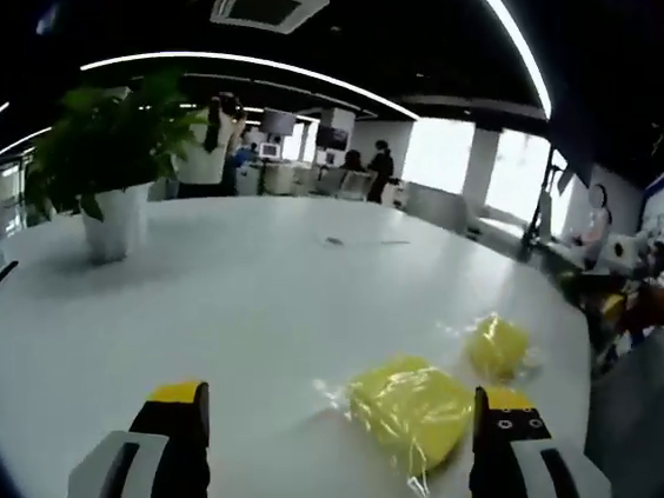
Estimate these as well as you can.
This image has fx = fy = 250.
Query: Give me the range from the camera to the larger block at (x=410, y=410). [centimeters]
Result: Close to 13.3cm.
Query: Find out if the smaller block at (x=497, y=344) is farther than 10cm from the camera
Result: yep
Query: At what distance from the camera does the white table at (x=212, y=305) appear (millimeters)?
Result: Approximately 273mm.
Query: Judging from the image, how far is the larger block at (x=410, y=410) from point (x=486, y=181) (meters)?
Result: About 5.187m, straight-line.
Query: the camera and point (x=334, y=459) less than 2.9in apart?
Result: nope
